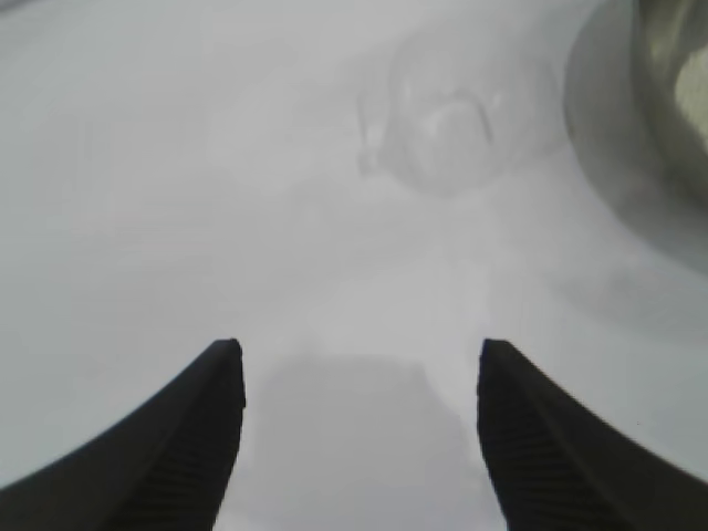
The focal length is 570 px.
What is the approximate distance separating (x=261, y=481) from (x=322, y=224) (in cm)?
12.1

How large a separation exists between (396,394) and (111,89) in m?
0.222

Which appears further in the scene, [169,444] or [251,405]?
[251,405]

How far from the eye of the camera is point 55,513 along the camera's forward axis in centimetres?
6.2

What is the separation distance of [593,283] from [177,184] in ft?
0.680

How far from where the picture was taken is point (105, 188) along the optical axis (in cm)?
30.0

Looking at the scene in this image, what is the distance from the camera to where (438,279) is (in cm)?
26.5

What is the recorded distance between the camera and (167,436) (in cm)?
8.2

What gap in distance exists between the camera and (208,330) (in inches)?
10.87

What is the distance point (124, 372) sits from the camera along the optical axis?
278 millimetres

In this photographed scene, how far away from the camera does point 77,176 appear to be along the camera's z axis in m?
0.304

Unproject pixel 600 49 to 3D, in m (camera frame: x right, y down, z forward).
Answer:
(0.115, -0.097, 0.276)

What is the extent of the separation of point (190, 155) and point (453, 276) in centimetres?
14.8

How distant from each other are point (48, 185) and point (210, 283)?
0.108 m

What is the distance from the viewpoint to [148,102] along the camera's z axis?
1.008 ft

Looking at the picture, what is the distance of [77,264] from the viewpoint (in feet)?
0.963

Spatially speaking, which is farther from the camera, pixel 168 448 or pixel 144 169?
pixel 144 169

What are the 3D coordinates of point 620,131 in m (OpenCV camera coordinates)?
(0.120, -0.055, 0.266)

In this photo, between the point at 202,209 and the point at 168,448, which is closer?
the point at 168,448

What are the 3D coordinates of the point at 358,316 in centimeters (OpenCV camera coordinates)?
(-0.1, 3.1, 26.7)

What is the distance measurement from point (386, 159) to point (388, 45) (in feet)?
0.202
